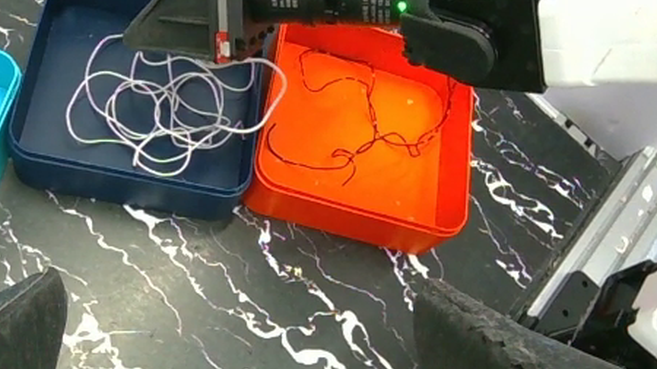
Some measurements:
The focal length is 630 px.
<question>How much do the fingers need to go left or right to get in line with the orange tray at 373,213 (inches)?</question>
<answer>right by 4.1 inches</answer>
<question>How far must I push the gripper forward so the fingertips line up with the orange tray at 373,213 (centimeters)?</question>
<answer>23.9 centimeters</answer>
